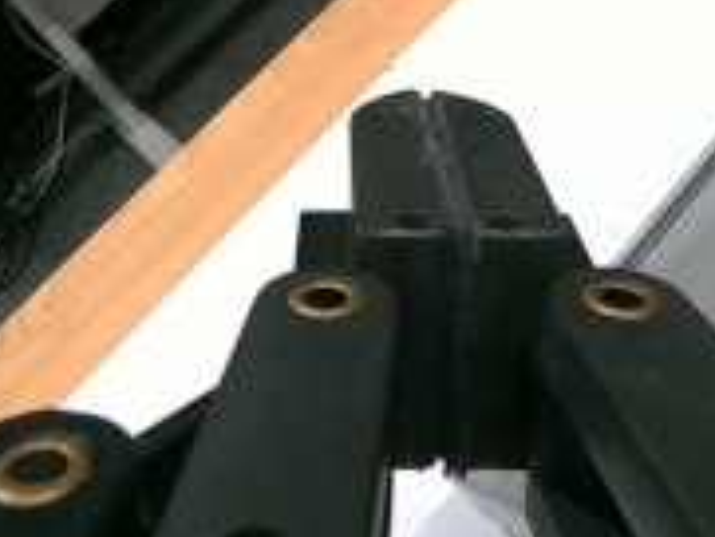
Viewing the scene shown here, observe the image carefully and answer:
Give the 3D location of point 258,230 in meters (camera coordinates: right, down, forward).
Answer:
(-0.038, -0.015, 0.331)

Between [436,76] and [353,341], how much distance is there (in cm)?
27.7

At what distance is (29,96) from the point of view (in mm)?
1816

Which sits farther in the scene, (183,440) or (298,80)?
(298,80)

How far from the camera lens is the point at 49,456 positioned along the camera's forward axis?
0.213 ft

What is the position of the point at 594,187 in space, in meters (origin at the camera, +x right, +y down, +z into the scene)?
(0.075, -0.026, 0.269)

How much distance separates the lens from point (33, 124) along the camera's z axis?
189.5 centimetres

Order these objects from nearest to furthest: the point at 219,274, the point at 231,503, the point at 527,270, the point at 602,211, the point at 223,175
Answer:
the point at 231,503 → the point at 527,270 → the point at 602,211 → the point at 219,274 → the point at 223,175

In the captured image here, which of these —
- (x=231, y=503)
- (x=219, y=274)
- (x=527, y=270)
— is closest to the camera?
(x=231, y=503)

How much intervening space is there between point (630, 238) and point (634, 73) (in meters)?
0.073

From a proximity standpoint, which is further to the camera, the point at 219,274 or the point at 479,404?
the point at 219,274

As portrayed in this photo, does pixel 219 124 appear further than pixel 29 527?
Yes

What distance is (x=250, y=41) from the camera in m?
1.731

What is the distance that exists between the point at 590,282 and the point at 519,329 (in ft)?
0.033

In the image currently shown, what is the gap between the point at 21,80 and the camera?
1.780m

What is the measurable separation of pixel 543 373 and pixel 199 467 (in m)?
0.036

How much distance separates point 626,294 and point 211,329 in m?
0.244

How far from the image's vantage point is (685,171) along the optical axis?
0.842 feet

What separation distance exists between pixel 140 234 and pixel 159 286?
0.135 ft

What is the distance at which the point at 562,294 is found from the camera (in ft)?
0.260

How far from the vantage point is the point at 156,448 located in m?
0.072

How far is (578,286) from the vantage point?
80mm

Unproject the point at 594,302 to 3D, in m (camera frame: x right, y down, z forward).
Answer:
(0.022, 0.003, 0.078)
